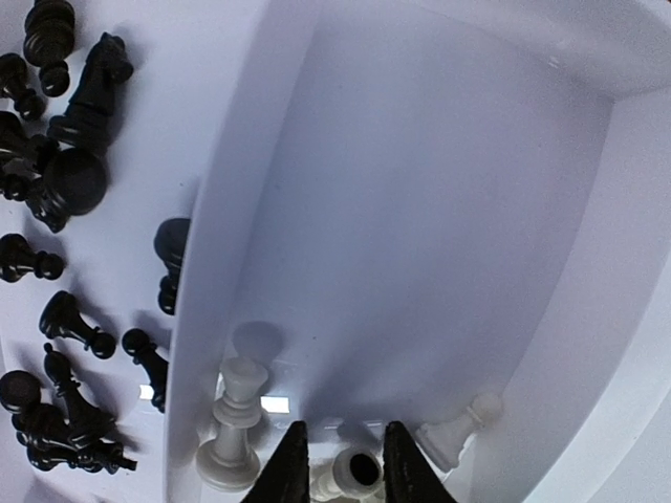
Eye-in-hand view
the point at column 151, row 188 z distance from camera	3.2 inches.
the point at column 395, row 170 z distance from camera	3.0 inches.
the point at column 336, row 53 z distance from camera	2.8 inches.
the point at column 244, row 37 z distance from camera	2.8 inches.
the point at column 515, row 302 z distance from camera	3.2 inches.
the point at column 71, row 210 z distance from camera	2.8 inches.
